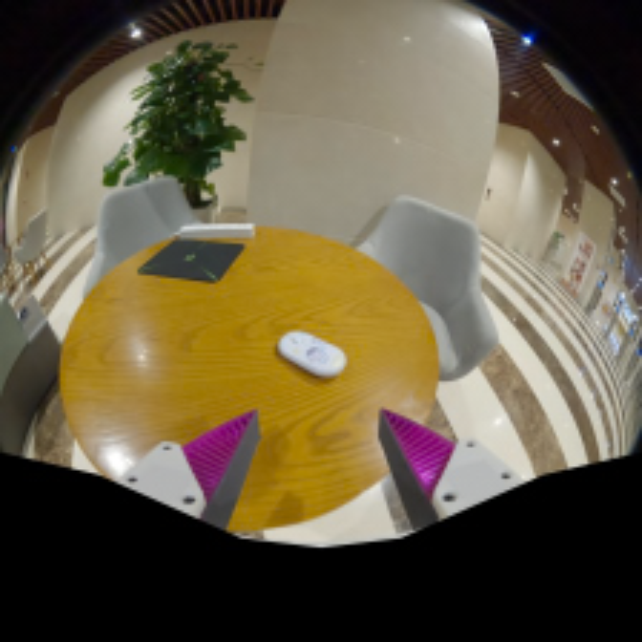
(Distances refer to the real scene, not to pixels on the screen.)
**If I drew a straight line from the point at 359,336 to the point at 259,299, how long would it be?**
Roughly 20.4cm.

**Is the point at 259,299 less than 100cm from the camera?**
Yes.

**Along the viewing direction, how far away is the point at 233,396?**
Approximately 31.1cm.

